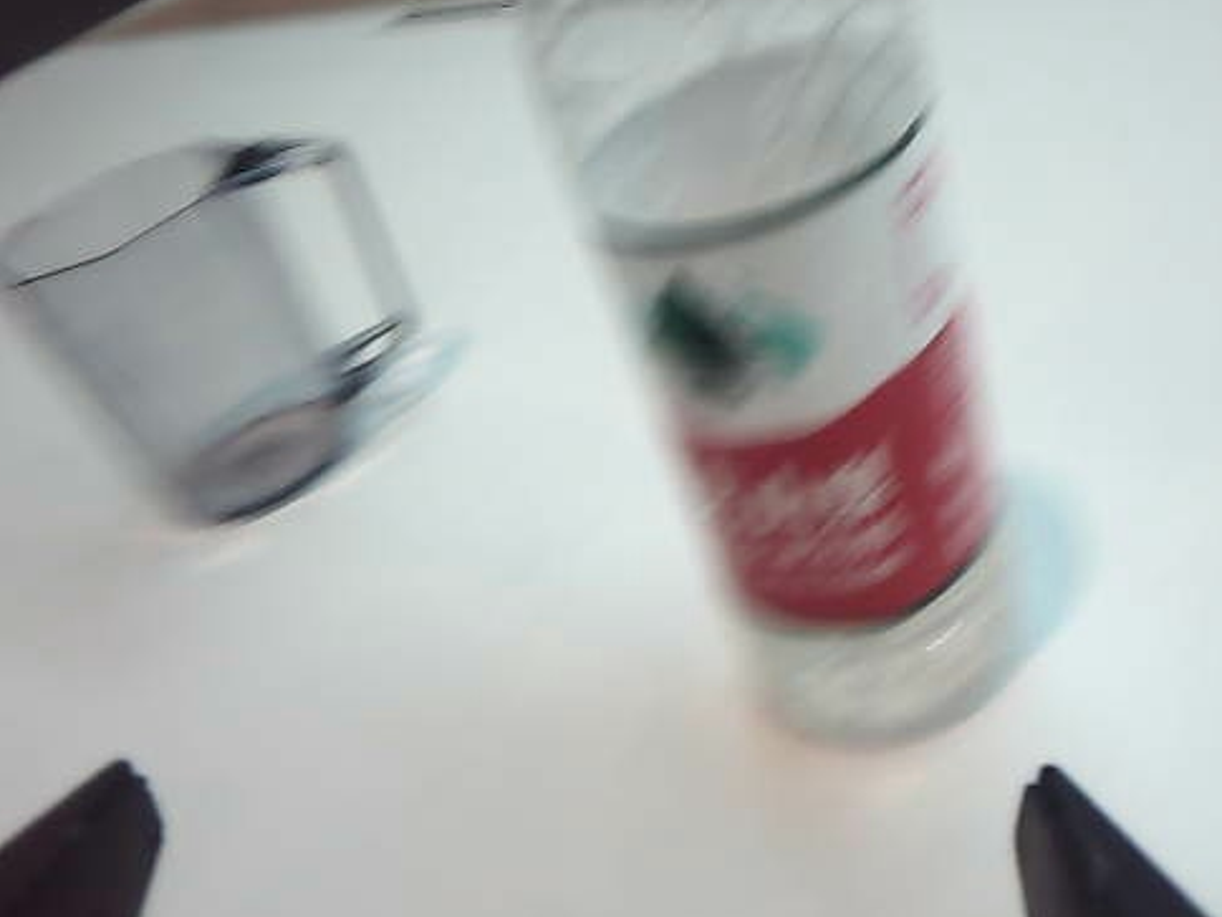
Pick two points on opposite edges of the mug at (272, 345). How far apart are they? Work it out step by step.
Actual size ≈ 12.0 cm
Endpoints: (123, 167), (357, 446)
Size in the image = √((357 − 123)² + (446 − 167)²) = 364 px
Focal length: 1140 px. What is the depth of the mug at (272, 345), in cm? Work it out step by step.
Depth = focal length × actual size ÷ size in the image = 1140 × 12.0 ÷ 364 = 37.6 cm
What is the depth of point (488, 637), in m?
0.30
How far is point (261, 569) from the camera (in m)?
0.36
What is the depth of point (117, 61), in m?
1.02
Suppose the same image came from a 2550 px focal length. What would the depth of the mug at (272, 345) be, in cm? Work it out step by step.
Depth = focal length × actual size ÷ size in the image = 2550 × 12.0 ÷ 364 = 84.1 cm
